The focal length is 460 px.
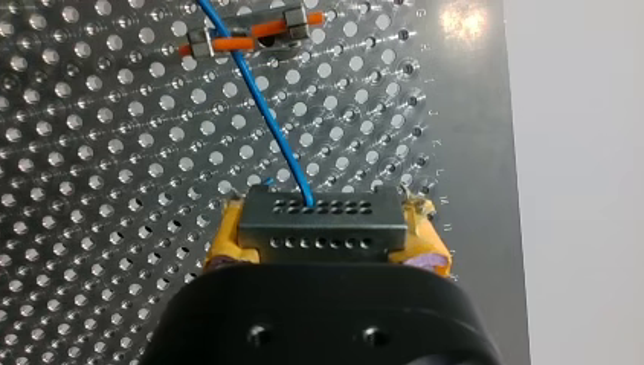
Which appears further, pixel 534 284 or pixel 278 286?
pixel 534 284

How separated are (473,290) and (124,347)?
26.9 cm

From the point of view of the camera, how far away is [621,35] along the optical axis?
32.0 cm

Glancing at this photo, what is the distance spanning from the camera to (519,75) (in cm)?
32.3

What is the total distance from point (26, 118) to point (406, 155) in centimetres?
24.9

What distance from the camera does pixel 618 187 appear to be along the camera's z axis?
13.78 inches

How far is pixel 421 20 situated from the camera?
304 millimetres

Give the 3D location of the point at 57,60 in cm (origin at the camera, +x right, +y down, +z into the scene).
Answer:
(-16.0, -7.4, 28.3)

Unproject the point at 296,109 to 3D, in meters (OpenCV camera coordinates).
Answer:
(-0.017, -0.050, 0.316)

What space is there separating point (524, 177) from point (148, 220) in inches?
10.68

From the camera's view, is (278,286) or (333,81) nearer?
(278,286)

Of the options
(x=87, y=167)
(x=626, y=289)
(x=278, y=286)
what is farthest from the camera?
(x=626, y=289)

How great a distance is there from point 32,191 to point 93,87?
0.083 metres

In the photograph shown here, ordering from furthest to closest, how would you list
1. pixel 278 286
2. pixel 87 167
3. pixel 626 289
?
pixel 626 289
pixel 87 167
pixel 278 286

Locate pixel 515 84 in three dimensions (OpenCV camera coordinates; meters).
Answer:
(0.135, -0.068, 0.324)

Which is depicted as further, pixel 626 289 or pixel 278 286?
pixel 626 289

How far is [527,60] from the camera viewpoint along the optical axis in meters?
0.321

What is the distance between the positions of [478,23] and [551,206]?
0.492 feet

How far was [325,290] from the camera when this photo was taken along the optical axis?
0.084 m

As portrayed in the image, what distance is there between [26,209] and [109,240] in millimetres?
56

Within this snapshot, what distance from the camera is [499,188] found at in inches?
13.22

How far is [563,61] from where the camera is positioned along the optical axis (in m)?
0.323

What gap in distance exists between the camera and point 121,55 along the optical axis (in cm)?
28.4
